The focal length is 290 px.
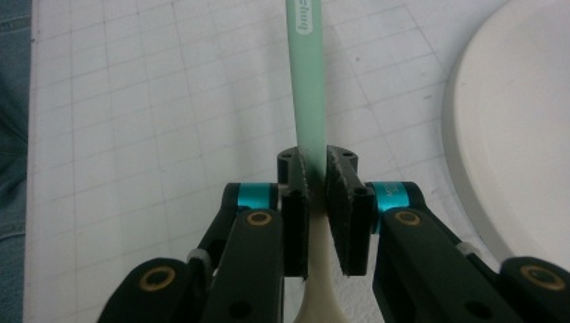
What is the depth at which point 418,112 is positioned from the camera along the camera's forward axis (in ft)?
0.509

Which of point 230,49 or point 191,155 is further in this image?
point 230,49

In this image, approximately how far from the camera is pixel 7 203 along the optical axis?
0.251m

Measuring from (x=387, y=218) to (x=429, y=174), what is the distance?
8.7 centimetres

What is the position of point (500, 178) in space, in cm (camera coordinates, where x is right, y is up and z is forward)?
(9.5, -0.8, 12.8)

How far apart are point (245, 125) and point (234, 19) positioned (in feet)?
0.256

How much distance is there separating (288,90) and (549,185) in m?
0.130

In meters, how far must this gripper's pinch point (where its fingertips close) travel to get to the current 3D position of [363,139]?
0.054

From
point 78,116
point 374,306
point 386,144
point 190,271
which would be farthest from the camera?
point 78,116

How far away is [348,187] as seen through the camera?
78mm

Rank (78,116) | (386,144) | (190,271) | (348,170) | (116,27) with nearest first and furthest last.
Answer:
(190,271)
(348,170)
(386,144)
(78,116)
(116,27)

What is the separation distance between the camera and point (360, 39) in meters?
0.175

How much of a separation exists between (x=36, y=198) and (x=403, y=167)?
0.636ft

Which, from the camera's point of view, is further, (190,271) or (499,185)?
(499,185)

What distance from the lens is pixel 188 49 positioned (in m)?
0.183

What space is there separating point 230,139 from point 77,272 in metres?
0.099

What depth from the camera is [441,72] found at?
0.534 feet

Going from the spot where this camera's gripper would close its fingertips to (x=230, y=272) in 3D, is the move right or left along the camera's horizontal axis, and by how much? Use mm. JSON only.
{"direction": "left", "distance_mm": 19}

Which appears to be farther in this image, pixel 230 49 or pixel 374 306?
pixel 230 49

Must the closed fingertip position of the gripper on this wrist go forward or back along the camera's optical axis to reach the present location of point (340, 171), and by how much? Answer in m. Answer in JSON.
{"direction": "back", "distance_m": 0.026}

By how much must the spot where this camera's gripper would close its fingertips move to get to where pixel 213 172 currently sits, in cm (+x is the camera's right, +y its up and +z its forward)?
(-4.7, 0.0, 4.1)

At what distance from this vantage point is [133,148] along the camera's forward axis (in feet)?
0.530

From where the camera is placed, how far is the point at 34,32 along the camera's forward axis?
200mm

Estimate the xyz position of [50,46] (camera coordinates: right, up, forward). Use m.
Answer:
(-0.157, 0.076, 0.194)

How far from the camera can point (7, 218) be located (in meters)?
0.238

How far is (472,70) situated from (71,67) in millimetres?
236

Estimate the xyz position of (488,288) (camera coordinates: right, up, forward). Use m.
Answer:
(0.035, -0.022, 0.049)
